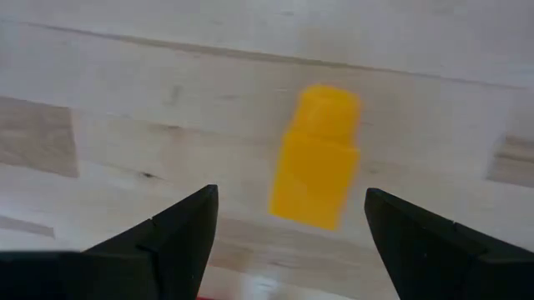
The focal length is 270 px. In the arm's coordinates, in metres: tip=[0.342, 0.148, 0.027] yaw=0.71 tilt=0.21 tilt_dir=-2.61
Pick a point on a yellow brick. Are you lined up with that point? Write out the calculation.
Yellow brick: pixel (317, 157)
Spot straight below the gripper: (295, 190)
Gap right in the image ≈ 0.008 m
Gap up in the image ≈ 0.015 m
Image right, in the arm's axes = (cos(yaw), sin(yaw)) = (cos(0.71), sin(0.71)) = (0.758, 0.652)
Image up, in the arm's axes = (-sin(yaw), cos(yaw)) = (-0.652, 0.758)
Move = gap right · image right + gap up · image up = 0.008 · (0.758, 0.652) + 0.015 · (-0.652, 0.758) = (-0.004, 0.017) m
New position = tip + move = (0.342, 0.148) + (-0.004, 0.017) = (0.338, 0.165) m
Length of the move = √((-0.004)² + 0.017²) = 0.017 m
Lined up (within 0.02 m)? 0.017 < 0.02, so yes
